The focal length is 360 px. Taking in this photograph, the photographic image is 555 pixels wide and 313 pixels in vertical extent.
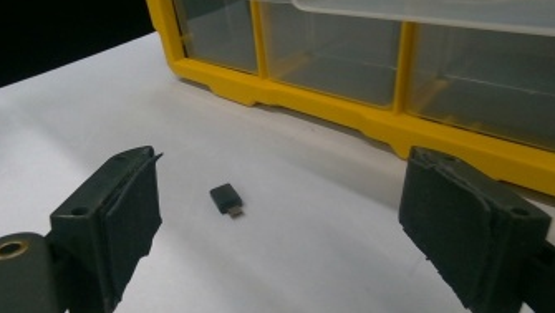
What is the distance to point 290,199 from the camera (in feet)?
0.719

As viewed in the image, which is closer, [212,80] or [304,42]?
[304,42]

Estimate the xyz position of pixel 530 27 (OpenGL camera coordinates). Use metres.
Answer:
(0.058, 0.030, -0.087)

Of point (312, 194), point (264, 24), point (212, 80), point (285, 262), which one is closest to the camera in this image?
point (285, 262)

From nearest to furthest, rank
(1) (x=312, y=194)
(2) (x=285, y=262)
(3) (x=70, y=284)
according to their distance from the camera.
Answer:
(3) (x=70, y=284) < (2) (x=285, y=262) < (1) (x=312, y=194)

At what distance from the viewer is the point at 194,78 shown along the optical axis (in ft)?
1.186

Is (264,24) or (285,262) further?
(264,24)

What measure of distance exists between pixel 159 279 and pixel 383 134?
0.162 meters

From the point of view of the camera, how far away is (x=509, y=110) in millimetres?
195

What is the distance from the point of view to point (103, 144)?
29.4cm

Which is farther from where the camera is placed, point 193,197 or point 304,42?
point 304,42

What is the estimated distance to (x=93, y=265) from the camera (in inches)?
2.61

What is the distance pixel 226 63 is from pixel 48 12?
509 mm

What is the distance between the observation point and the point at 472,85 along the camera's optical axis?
20.2cm

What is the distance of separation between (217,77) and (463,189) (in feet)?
0.923

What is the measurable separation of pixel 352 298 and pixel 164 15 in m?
0.310

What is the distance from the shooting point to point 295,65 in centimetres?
27.9

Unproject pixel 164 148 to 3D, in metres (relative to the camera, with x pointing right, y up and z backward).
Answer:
(-0.090, 0.007, -0.281)

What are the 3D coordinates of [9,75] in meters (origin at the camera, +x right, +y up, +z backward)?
(-0.488, 0.148, -0.618)

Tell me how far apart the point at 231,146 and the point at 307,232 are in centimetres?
10.5

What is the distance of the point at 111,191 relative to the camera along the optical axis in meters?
0.074

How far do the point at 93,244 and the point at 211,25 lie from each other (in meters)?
0.294

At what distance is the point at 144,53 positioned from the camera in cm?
48.7
